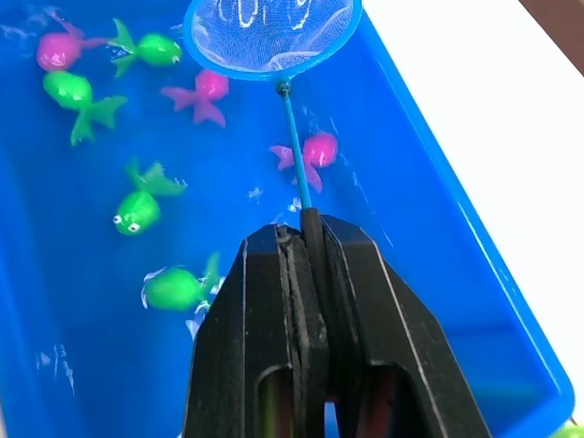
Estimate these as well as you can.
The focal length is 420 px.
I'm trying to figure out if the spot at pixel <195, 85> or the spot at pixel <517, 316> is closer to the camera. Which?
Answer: The spot at pixel <517, 316> is the nearer one.
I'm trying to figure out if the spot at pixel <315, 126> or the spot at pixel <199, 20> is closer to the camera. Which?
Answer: The spot at pixel <199, 20> is the nearer one.
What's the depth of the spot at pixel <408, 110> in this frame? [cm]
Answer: It's about 20.4cm away.
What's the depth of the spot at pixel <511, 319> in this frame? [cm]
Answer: The spot at pixel <511, 319> sits about 18.1cm away.
